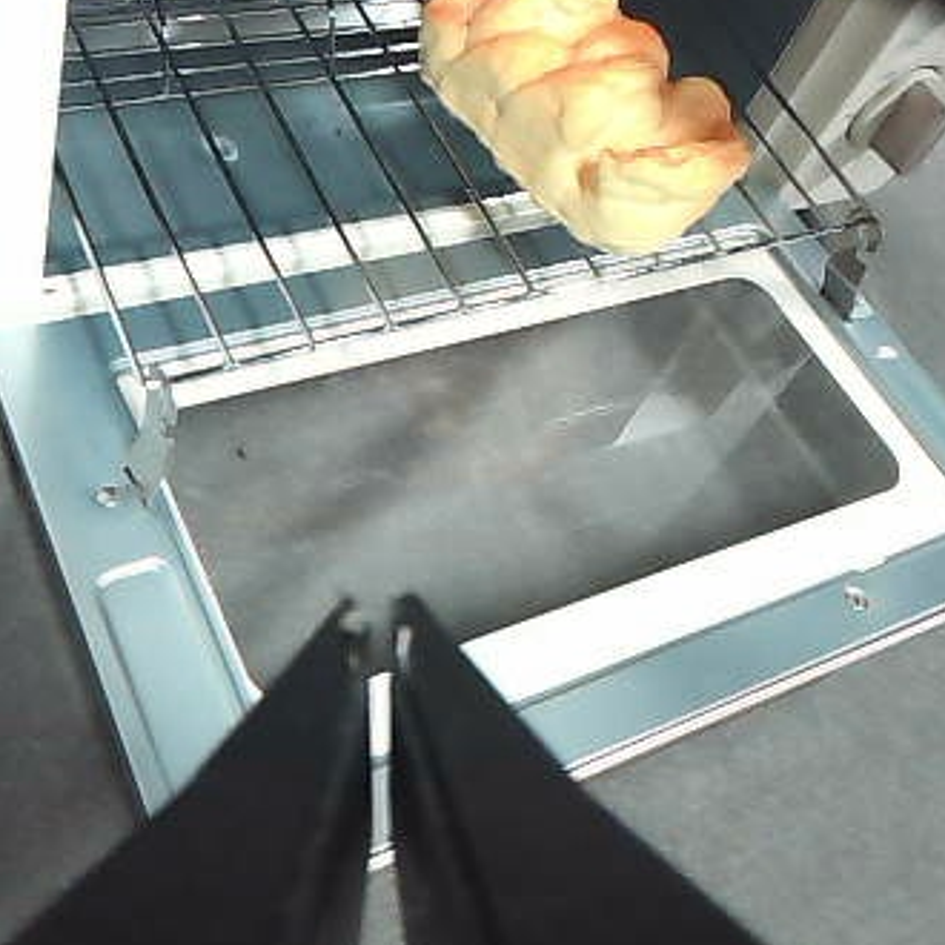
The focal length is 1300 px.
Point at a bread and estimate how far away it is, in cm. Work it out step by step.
Position in the image: (625, 150)
Edges: (504, 164), (638, 23)
Size in pixels = sqrt((638 - 504)**2 + (164 - 23)**2) = 195 px
Real size ~ 5.5 cm
Distance = focal length * real size / size in pixels = 1300 * 5.5 / 195 = 36.7 cm
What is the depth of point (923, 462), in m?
0.416
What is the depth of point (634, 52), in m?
0.370
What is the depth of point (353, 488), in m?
0.400
